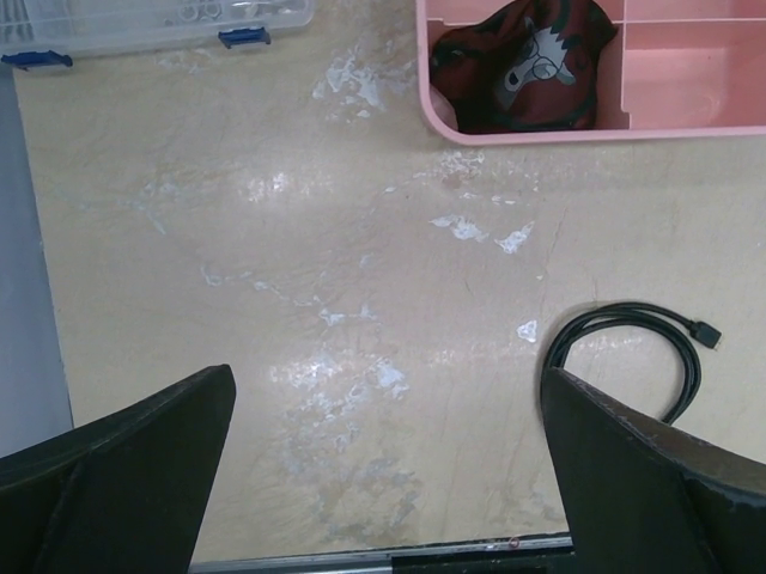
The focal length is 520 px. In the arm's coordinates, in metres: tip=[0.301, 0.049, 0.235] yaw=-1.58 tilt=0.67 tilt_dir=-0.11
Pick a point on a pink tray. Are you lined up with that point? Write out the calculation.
Pink tray: at (724, 97)
Spot straight below the gripper: (373, 269)
Error right in the picture: about 0.245 m
Error up in the picture: about 0.123 m
Picture right, in the arm's axes = (cos(yaw), sin(yaw)) = (cos(-1.58), sin(-1.58)) = (-0.009, -1.000)
Picture up, in the arm's axes = (-sin(yaw), cos(yaw)) = (1.000, -0.009)
Move = error right * picture right + error up * picture up = 0.245 * (-0.009, -1.000) + 0.123 * (1.000, -0.009) = (0.121, -0.246) m
New position = tip + move = (0.301, 0.049) + (0.121, -0.246) = (0.422, -0.197) m
Distance to move = sqrt(0.121^2 + (-0.246)^2) = 0.274 m
Lined up (within 0.02 m)? 0.274 >= 0.02, so no
